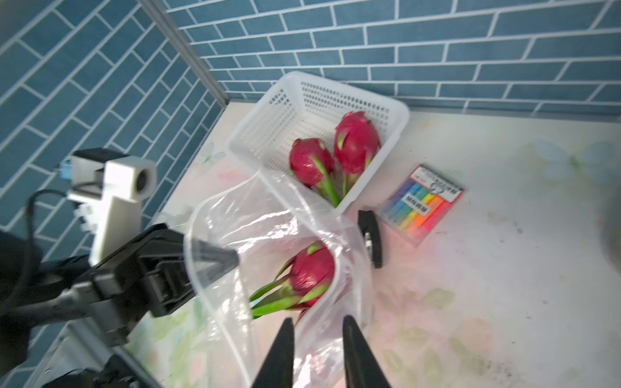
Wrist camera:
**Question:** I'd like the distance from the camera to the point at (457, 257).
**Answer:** The point at (457, 257) sits 37.2 cm from the camera.

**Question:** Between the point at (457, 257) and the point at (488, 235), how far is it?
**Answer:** The real-world distance between the point at (488, 235) and the point at (457, 257) is approximately 6.3 cm.

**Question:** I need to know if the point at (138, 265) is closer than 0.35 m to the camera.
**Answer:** yes

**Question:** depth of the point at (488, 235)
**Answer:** The point at (488, 235) is at a depth of 37.1 cm.

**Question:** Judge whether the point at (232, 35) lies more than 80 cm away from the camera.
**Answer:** no

